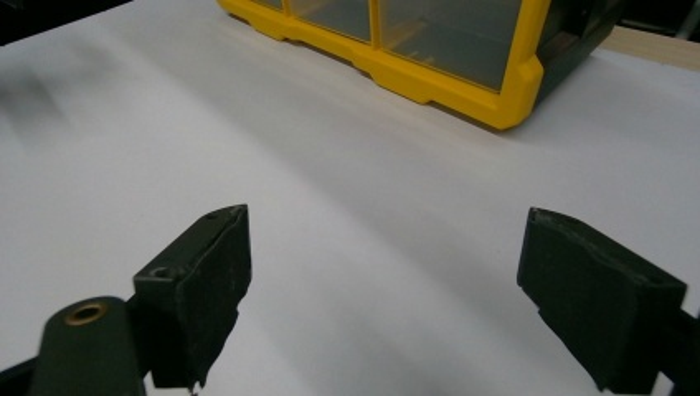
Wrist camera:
how much deeper in the frame is pixel [246, 155] than pixel [610, 216]
A) 0.038 m B) 0.073 m C) 0.142 m
B) 0.073 m
In three-dimensional space, how far apart are pixel [649, 88] and pixel [32, 144]?
A) 0.507 m B) 0.942 m
A) 0.507 m
Given pixel [411, 117] and pixel [58, 124], return the one farther from the camera.
A) pixel [411, 117] B) pixel [58, 124]
B) pixel [58, 124]
So how far away from us is pixel [649, 88] in this picture?
A) 0.059 m B) 0.266 m C) 0.125 m D) 0.028 m
B) 0.266 m
the depth at pixel [32, 144]?
A) 0.519 m B) 0.315 m
B) 0.315 m
Pixel [327, 60] — depth?
A) 0.703 m B) 0.348 m C) 0.172 m
B) 0.348 m
